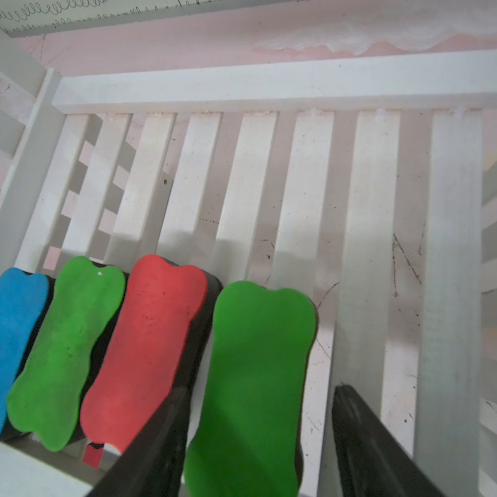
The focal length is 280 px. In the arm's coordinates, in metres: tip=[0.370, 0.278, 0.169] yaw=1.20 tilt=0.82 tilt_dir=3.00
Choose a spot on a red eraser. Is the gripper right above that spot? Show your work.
Red eraser: at (166, 290)
Spot straight below the gripper: (259, 401)
Error right in the image: about -0.039 m
Error up in the image: about 0.036 m
Image right, in the arm's axes = (cos(yaw), sin(yaw)) = (cos(1.20), sin(1.20)) = (0.362, 0.932)
Image up, in the arm's axes = (-sin(yaw), cos(yaw)) = (-0.932, 0.362)
Move = error right * image right + error up * image up = -0.039 * (0.362, 0.932) + 0.036 * (-0.932, 0.362) = (-0.048, -0.023) m
New position = tip + move = (0.370, 0.278) + (-0.048, -0.023) = (0.322, 0.255) m
Length of the move = sqrt((-0.048)^2 + (-0.023)^2) = 0.053 m
Lined up (within 0.02 m)? 0.053 >= 0.02, so no
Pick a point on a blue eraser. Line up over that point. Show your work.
Blue eraser: at (20, 301)
Spot straight below the gripper: (259, 401)
Error right in the image: about -0.119 m
Error up in the image: about 0.035 m
Image right, in the arm's axes = (cos(yaw), sin(yaw)) = (cos(1.20), sin(1.20)) = (0.362, 0.932)
Image up, in the arm's axes = (-sin(yaw), cos(yaw)) = (-0.932, 0.362)
Move = error right * image right + error up * image up = -0.119 * (0.362, 0.932) + 0.035 * (-0.932, 0.362) = (-0.076, -0.098) m
New position = tip + move = (0.370, 0.278) + (-0.076, -0.098) = (0.294, 0.180) m
Length of the move = sqrt((-0.076)^2 + (-0.098)^2) = 0.124 m
Already lined up (within 0.02 m)? 0.124 >= 0.02, so no
